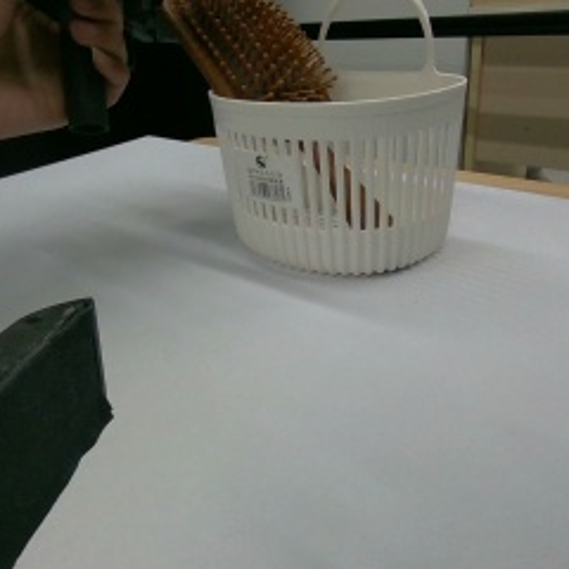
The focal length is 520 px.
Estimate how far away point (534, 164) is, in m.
1.408
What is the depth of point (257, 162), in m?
0.292
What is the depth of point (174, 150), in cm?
61.9
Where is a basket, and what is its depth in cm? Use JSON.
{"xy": [340, 178], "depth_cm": 27.5}
